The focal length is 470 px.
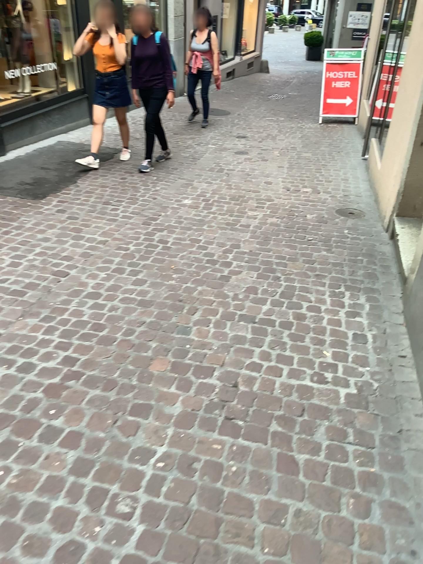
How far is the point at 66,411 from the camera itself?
2.00 m

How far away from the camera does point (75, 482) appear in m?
1.69

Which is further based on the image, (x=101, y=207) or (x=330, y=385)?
(x=101, y=207)

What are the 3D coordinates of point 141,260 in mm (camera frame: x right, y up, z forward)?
(-493, 113, 3324)

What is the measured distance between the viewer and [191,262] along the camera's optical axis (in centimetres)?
331

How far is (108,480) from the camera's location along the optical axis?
5.59 ft

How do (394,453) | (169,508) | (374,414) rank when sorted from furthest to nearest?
(374,414) > (394,453) > (169,508)

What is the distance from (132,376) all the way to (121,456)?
0.48 m

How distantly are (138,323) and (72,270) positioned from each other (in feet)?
2.65

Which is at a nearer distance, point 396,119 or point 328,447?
point 328,447

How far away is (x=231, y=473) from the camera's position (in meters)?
1.75

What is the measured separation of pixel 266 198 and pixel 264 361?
2538 mm

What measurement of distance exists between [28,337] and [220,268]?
1.33 meters

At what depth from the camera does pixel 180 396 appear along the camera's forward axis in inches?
83.4

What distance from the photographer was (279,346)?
2469 millimetres

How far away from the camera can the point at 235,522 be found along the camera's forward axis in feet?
5.15

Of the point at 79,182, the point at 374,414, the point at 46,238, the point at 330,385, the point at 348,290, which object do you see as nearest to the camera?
the point at 374,414

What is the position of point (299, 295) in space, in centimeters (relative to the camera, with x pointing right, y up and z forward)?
(56, -12, 293)

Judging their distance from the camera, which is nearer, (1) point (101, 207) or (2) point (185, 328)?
(2) point (185, 328)

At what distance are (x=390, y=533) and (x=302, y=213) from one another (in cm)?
305

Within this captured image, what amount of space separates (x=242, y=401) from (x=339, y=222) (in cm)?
242

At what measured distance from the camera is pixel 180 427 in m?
1.95

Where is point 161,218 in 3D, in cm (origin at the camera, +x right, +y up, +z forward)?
(-43, 50, 403)
